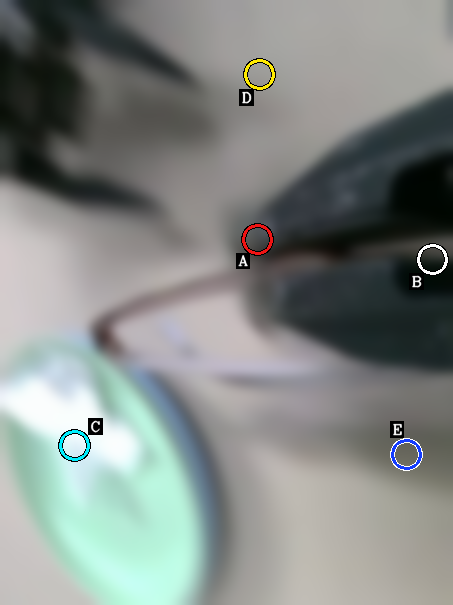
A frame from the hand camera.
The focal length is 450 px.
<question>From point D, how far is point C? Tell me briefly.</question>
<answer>About 25.2 centimeters, straight-line.</answer>
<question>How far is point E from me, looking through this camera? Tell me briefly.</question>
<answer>The depth is 18.7 centimeters.</answer>
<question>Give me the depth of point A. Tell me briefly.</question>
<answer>8.9 centimeters from the camera.</answer>
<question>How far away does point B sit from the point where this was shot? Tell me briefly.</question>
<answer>I'd say 6.3 centimeters.</answer>
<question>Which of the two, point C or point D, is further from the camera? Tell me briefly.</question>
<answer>That would be point C.</answer>
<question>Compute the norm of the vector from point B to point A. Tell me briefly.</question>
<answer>Looks like 3.5 centimeters.</answer>
